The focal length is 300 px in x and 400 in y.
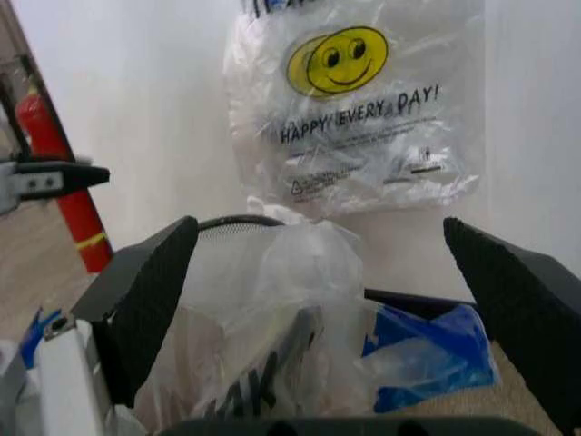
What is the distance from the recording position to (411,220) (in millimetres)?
449

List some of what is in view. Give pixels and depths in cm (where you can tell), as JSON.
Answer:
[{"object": "smiley bag", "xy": [349, 101], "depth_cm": 40.6}, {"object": "clear garbage bag", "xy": [300, 301]}, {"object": "extinguisher", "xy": [81, 218], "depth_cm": 89.6}]

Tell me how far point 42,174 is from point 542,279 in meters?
0.32

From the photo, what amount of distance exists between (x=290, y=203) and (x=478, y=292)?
36.6 cm

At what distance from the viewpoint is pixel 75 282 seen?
3.097 ft

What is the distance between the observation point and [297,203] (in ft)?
1.50

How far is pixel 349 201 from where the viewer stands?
0.44 metres

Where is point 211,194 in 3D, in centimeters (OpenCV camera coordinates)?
(-16.4, -4.3, 62.8)

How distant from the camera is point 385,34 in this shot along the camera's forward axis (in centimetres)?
37.1

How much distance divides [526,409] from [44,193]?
1.901ft

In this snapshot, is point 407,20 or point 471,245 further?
point 407,20

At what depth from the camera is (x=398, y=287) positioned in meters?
0.51

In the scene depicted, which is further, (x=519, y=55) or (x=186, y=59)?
(x=186, y=59)

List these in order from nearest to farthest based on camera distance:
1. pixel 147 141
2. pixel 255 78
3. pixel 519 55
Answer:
pixel 519 55
pixel 255 78
pixel 147 141

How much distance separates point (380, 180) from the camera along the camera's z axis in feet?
1.37

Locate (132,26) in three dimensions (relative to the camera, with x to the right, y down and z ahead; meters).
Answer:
(-0.300, -0.283, 0.564)

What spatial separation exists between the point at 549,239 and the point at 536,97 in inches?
5.76

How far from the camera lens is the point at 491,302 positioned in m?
0.10
